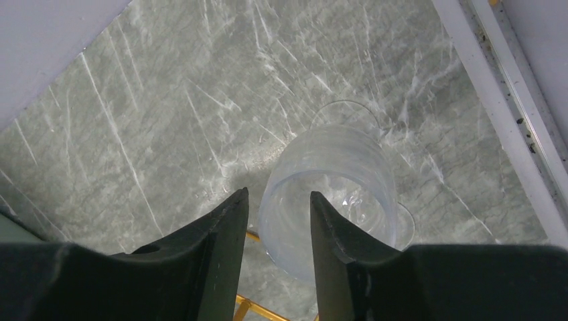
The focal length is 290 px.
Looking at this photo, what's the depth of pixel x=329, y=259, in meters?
Around 0.08 m.
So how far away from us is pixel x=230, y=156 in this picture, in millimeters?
Around 323 mm.
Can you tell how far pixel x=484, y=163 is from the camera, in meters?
Around 0.27 m.
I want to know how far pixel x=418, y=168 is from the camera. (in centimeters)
Around 28 cm.
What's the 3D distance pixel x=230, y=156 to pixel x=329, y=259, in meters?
Around 0.26 m.
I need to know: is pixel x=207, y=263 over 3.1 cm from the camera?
Yes.
